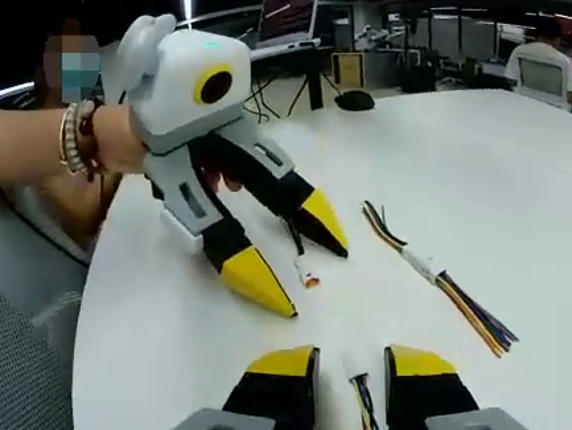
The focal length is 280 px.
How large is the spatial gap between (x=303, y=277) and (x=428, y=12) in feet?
18.428

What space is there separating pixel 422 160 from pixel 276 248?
0.208 metres

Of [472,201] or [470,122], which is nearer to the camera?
[472,201]

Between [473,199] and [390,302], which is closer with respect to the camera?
[390,302]

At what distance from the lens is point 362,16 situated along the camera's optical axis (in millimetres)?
4183

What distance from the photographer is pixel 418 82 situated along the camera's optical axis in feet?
12.571

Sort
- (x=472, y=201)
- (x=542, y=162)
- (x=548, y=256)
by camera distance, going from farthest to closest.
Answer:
1. (x=542, y=162)
2. (x=472, y=201)
3. (x=548, y=256)

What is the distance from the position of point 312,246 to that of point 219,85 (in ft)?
0.434

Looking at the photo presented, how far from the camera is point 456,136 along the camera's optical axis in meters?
0.354

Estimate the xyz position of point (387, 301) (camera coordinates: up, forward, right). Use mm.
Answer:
(-53, 156, 61)

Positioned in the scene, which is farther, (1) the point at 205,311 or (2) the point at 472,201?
(2) the point at 472,201

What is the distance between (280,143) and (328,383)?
0.357m

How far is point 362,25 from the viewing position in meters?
4.275

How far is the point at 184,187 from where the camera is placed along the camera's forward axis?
0.553 ft

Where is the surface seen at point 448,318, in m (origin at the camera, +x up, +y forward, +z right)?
(-0.060, 0.133, 0.092)

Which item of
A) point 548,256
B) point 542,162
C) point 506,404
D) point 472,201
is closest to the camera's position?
point 506,404

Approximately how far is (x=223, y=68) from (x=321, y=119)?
0.389m

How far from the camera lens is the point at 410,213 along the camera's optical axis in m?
0.221

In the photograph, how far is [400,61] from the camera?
12.904 ft

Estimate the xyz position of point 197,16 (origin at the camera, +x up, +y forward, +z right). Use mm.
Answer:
(3789, 4244, -1951)

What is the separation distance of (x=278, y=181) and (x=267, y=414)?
0.148m

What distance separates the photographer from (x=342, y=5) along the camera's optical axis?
416.4cm

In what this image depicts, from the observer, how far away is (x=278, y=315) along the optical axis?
16.5cm
